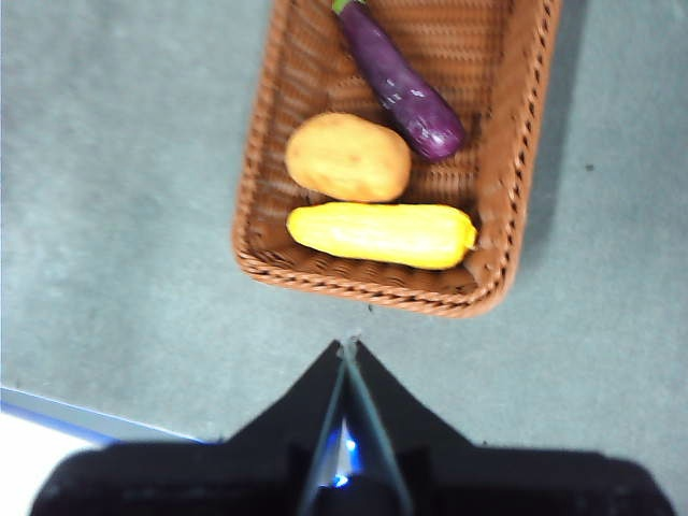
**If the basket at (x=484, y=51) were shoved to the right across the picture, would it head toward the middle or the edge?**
The edge.

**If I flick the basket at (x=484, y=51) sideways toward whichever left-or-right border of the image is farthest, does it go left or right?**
Left.

